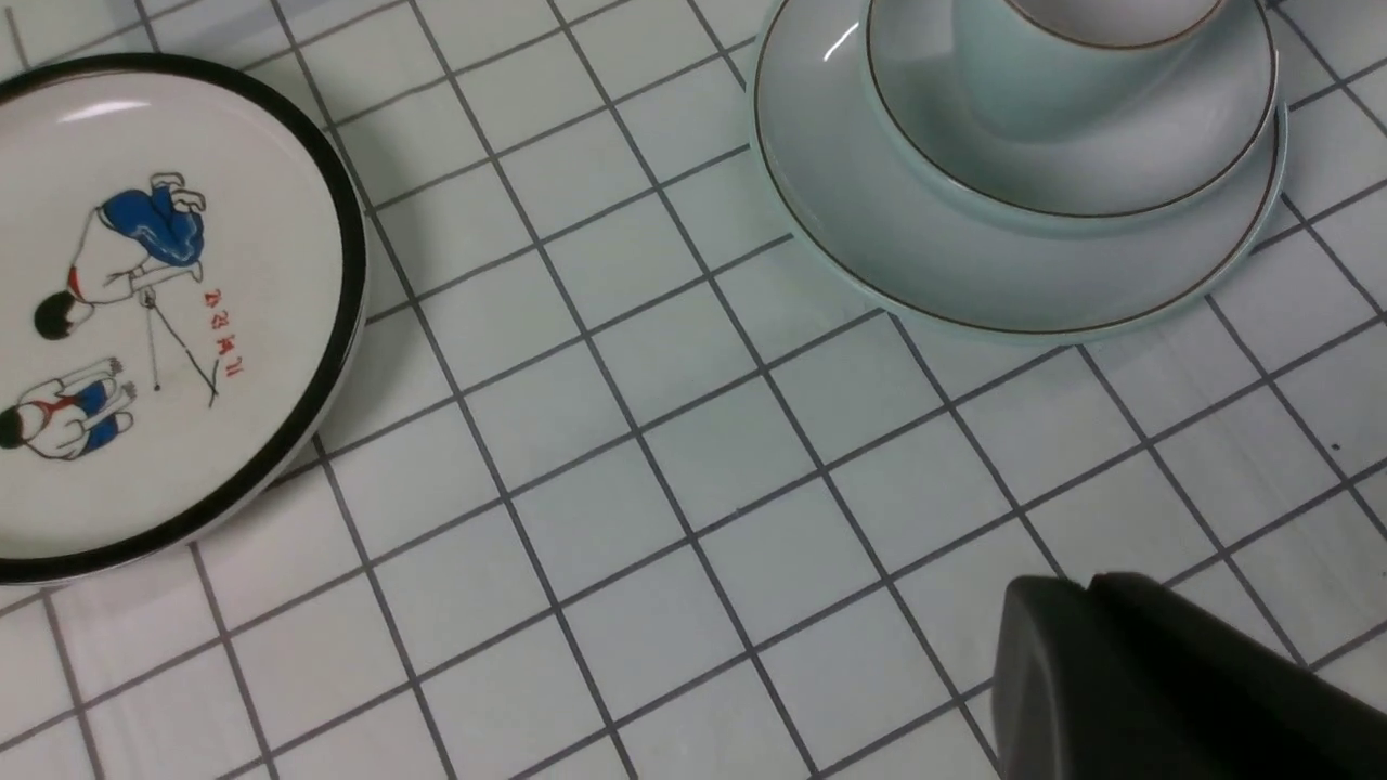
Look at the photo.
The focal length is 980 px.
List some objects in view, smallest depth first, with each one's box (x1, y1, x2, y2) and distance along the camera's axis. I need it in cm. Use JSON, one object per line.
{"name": "light blue cup", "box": [952, 0, 1227, 140], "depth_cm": 28.1}
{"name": "light blue bowl", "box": [859, 0, 1279, 235], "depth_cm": 33.4}
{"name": "white plate with black rim", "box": [0, 54, 367, 584], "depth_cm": 33.9}
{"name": "white plate with black rim", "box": [748, 0, 1287, 344], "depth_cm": 34.0}

